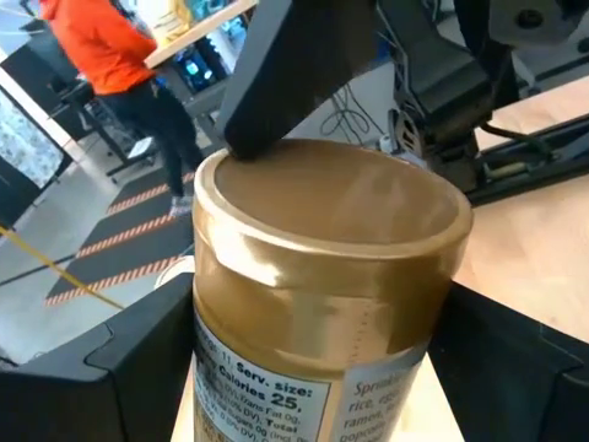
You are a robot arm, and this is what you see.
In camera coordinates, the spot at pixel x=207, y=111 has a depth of 2.09 m.
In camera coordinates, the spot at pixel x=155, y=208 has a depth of 3.04 m.
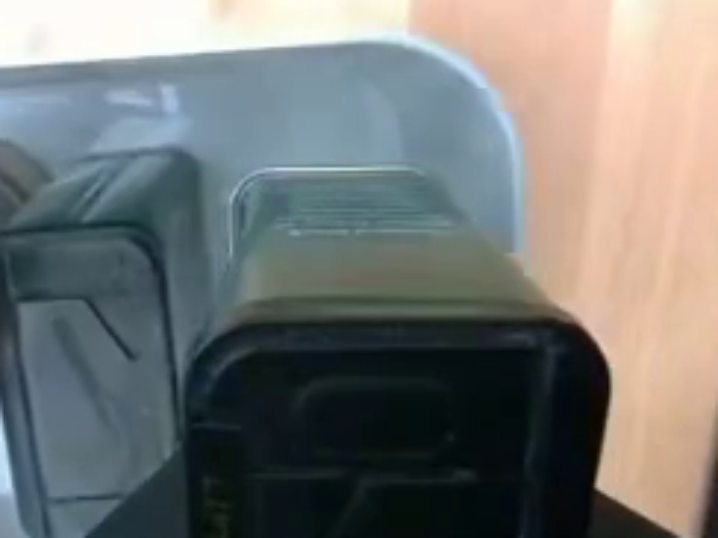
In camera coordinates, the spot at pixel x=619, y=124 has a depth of 0.24 m.
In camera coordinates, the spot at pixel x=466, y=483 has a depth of 0.07 m.
